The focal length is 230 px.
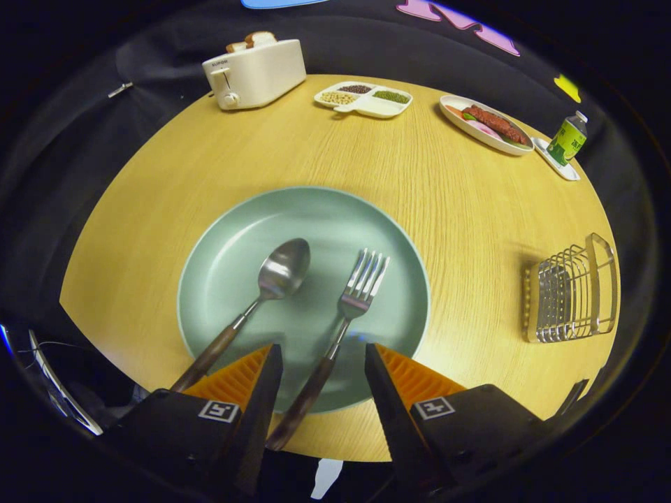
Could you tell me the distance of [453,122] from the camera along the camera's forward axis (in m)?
0.29

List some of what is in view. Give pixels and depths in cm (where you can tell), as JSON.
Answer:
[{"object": "spoon", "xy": [267, 293], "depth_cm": 17.5}, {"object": "green plate", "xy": [221, 258], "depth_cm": 19.1}, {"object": "fork", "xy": [335, 334], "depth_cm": 16.7}, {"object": "wire cutlery holder", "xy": [570, 289]}, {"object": "wooden table", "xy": [304, 147], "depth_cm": 26.9}, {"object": "toaster", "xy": [254, 72]}]

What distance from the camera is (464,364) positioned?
0.15m

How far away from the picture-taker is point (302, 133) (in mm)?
286

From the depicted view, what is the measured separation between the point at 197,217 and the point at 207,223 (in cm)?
2.0

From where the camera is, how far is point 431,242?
0.21 meters

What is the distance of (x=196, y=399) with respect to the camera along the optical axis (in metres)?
0.06

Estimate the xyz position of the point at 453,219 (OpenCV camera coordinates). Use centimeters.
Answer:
(12.5, -4.0, 21.8)

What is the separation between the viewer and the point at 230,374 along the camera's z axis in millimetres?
95

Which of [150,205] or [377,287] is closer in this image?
[377,287]

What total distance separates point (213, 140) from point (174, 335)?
1.087ft

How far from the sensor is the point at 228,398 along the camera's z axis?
0.07 metres

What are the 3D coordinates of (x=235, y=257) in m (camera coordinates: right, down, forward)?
(-0.090, 0.006, 0.193)

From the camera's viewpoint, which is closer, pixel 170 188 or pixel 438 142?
pixel 170 188

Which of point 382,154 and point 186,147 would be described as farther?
point 186,147

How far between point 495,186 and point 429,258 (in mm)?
175

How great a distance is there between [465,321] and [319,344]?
0.428 feet

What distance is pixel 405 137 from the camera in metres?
0.28
